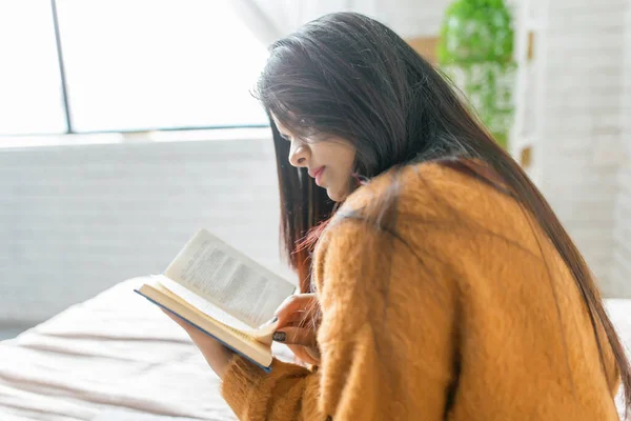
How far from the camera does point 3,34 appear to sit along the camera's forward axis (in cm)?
276

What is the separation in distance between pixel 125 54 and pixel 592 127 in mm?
1931

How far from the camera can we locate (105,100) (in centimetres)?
271

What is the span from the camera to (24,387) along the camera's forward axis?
3.95 feet

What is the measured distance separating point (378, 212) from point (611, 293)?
2071 mm

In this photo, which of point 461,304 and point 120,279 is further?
point 120,279

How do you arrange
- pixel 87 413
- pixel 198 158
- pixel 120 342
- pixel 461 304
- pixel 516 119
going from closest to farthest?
pixel 461 304
pixel 87 413
pixel 120 342
pixel 516 119
pixel 198 158

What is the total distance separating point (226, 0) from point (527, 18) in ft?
3.36

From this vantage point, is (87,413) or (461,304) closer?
(461,304)

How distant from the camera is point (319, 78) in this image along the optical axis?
2.70 ft

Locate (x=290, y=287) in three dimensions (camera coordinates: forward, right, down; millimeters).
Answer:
(1204, -49, 153)

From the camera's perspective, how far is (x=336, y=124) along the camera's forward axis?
822mm

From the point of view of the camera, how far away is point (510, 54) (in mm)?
1904

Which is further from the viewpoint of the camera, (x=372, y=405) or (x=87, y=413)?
(x=87, y=413)

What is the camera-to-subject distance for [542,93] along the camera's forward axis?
86.7 inches

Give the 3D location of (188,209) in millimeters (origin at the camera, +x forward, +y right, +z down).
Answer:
(2488, -518, -2)

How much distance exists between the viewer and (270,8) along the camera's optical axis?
2.16m

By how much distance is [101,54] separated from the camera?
105 inches

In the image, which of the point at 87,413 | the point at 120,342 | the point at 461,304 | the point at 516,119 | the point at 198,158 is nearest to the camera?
the point at 461,304

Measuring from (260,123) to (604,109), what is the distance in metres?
1.34

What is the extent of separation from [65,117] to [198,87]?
59 centimetres

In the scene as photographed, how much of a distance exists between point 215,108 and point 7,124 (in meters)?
1.00

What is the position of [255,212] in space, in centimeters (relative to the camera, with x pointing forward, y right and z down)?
(245, -24, 1)
